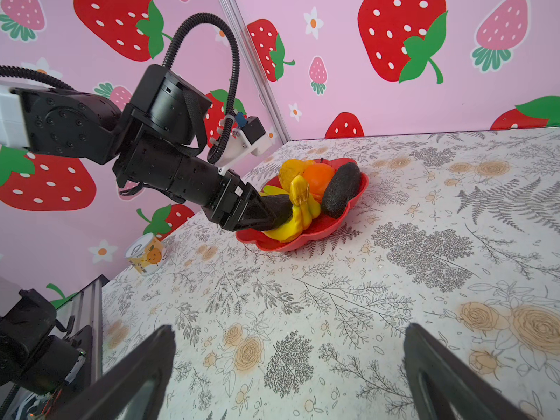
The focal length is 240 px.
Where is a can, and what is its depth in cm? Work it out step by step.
Pixel: (145, 254)
Edges: (135, 241), (157, 265)
Apparent span = √((157 − 135)² + (265 − 241)²) = 33 px
True span ≈ 7.3 cm
Distance from the camera = focal length × true span ÷ apparent span = 240 × 7.3 ÷ 33 = 53.1 cm
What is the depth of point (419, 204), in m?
0.37
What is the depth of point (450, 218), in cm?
32.2
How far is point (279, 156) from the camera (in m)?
0.82
